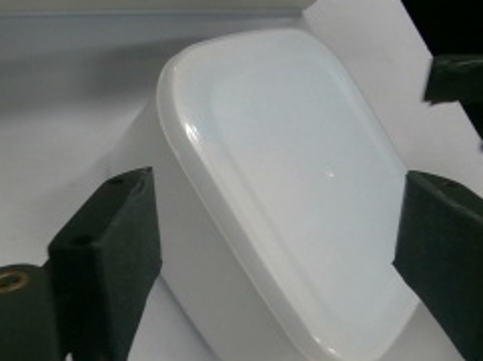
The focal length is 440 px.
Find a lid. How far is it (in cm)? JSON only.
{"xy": [281, 147], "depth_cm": 15.5}
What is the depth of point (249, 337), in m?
0.158
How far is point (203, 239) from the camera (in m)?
0.147
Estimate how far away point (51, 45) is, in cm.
18.6
